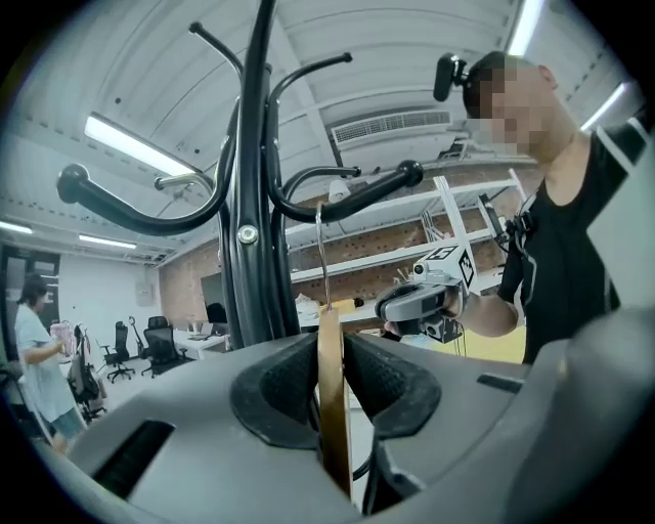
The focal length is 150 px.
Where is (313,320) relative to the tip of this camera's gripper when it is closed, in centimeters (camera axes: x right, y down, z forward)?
(-14.1, 44.4, 112.5)

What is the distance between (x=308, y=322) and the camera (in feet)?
4.05

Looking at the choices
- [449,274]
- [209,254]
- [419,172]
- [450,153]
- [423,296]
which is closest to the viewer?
[419,172]

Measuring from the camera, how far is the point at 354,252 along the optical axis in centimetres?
189.3

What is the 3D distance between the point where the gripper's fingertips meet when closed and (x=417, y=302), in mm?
135

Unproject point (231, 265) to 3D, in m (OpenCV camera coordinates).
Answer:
(-0.066, 0.003, 0.094)

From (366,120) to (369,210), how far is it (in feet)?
2.93

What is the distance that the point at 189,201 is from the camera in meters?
1.69

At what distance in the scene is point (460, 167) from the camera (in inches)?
63.61

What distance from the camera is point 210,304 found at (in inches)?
75.51

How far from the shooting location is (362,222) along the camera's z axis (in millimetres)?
1591

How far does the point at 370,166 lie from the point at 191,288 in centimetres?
397.6

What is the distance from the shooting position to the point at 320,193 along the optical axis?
7.175 feet

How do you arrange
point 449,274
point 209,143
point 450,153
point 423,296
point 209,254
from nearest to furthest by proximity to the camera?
point 423,296 < point 449,274 < point 209,143 < point 450,153 < point 209,254

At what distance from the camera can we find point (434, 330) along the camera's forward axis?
23.0 centimetres

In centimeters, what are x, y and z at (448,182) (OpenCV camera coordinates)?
(160.9, -106.3, 165.6)

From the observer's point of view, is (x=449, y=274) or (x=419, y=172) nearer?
(x=419, y=172)

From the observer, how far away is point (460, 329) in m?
0.22

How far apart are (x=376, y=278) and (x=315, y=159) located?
170.3 centimetres

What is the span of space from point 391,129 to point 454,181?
1.21 meters

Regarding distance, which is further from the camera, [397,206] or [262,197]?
[397,206]

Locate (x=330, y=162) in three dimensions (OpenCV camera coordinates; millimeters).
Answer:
(5, -1179, 1659)

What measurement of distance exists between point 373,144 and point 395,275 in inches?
58.21

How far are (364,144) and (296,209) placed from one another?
1.80 m

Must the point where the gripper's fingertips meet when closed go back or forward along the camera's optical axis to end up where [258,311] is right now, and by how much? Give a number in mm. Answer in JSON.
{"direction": "back", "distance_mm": 22}

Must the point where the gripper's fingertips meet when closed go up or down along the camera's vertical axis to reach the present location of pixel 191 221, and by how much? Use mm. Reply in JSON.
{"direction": "up", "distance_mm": 81}

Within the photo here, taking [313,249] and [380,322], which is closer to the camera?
[380,322]
